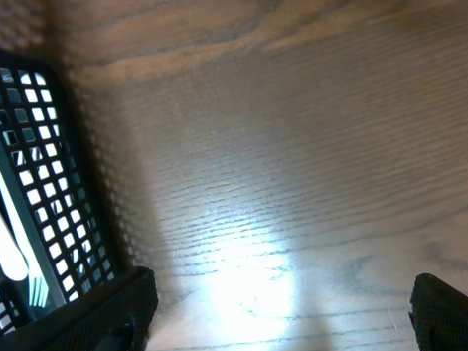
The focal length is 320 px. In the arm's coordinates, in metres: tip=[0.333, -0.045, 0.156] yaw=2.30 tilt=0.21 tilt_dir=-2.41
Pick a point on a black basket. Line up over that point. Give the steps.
Black basket: pixel (16, 95)
Going straight down, the gripper lands at: (282, 175)
Error right in the image ≈ -0.164 m
Error up in the image ≈ 0.061 m
Image right, in the arm's axes = (cos(yaw), sin(yaw)) = (cos(2.30), sin(2.30)) = (-0.666, 0.746)
Image up, in the arm's axes = (-sin(yaw), cos(yaw)) = (-0.746, -0.666)
Move = error right × image right + error up × image up = -0.164 × (-0.666, 0.746) + 0.061 × (-0.746, -0.666) = (0.064, -0.163) m
New position = tip + move = (0.333, -0.045) + (0.064, -0.163) = (0.397, -0.208) m
Length of the move = √(0.064² + (-0.163)²) = 0.175 m
Lined up already (within 0.02 m)? 0.175 ≥ 0.02, so no
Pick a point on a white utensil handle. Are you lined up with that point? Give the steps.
White utensil handle: pixel (7, 252)
Going straight down, the gripper lands at: (282, 175)
Error right in the image ≈ -0.232 m
Error up in the image ≈ -0.065 m
Image right, in the arm's axes = (cos(yaw), sin(yaw)) = (cos(2.30), sin(2.30)) = (-0.666, 0.746)
Image up, in the arm's axes = (-sin(yaw), cos(yaw)) = (-0.746, -0.666)
Move = error right × image right + error up × image up = -0.232 × (-0.666, 0.746) + (-0.065) × (-0.746, -0.666) = (0.203, -0.130) m
New position = tip + move = (0.333, -0.045) + (0.203, -0.130) = (0.536, -0.175) m
Length of the move = √(0.203² + (-0.130)²) = 0.241 m
Lined up (within 0.02 m)? 0.241 ≥ 0.02, so no
